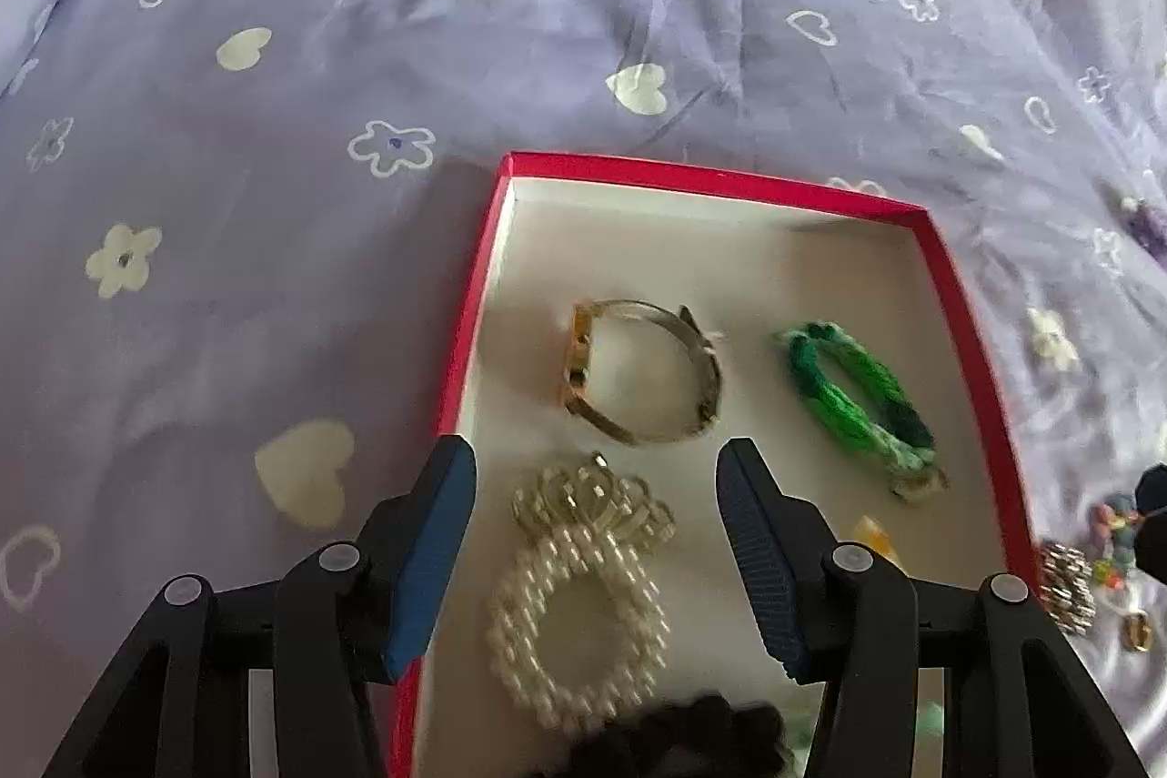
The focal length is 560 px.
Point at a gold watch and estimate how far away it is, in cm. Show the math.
Location: (645, 369)
Edges: (564, 373), (721, 373)
Size in the image = 721 - 564 = 157 px
Real size ≈ 5.9 cm
Depth = focal length · real size / size in the image = 560 · 5.9 / 157 = 21.0 cm
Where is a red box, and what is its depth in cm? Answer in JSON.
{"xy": [977, 347], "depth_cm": 19.9}
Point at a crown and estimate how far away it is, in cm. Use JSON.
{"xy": [577, 611], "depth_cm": 15.2}
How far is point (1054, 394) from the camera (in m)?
0.22
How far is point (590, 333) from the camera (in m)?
0.20
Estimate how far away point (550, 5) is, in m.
0.31
